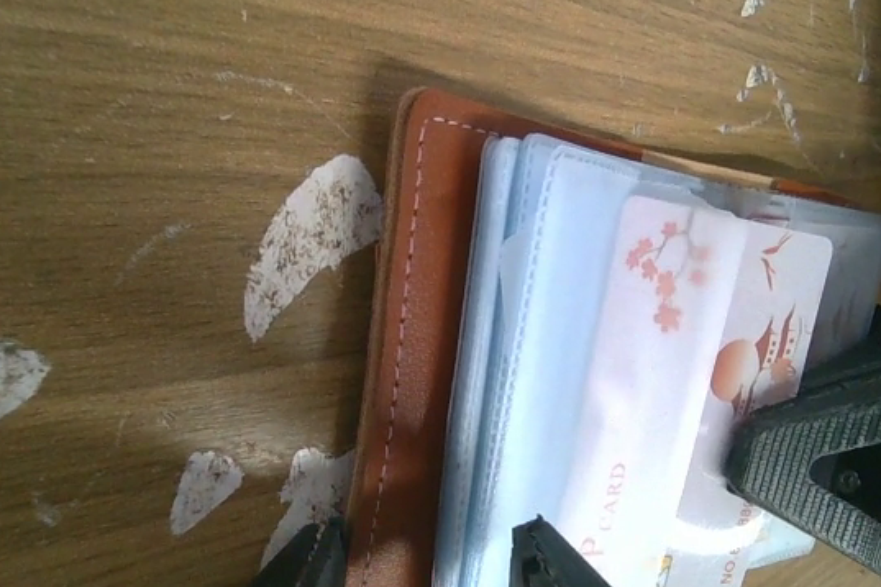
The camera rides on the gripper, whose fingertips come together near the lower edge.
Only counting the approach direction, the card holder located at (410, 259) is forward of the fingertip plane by 13 millimeters.
